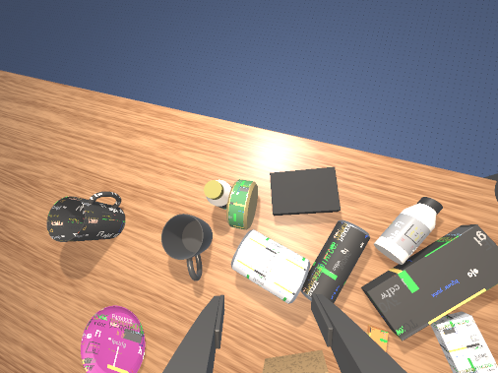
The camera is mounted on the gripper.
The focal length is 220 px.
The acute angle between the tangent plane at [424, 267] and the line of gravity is 90 deg.
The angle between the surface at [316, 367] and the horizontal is 90 deg.
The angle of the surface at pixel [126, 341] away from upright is 90 deg.
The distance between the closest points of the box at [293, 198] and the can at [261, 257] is 1.5 inches.
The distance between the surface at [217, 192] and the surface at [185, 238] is 5.8 inches.
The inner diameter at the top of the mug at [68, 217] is 3.0 inches.
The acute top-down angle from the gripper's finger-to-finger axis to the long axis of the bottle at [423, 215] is 46 deg.
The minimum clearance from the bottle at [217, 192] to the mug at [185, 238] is 1.4 inches.
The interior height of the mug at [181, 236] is 2.5 inches.
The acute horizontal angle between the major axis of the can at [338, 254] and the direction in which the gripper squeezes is 57 deg.
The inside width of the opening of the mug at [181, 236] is 2.9 inches.
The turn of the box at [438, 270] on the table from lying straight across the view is 32 deg.
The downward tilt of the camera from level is 74 deg.
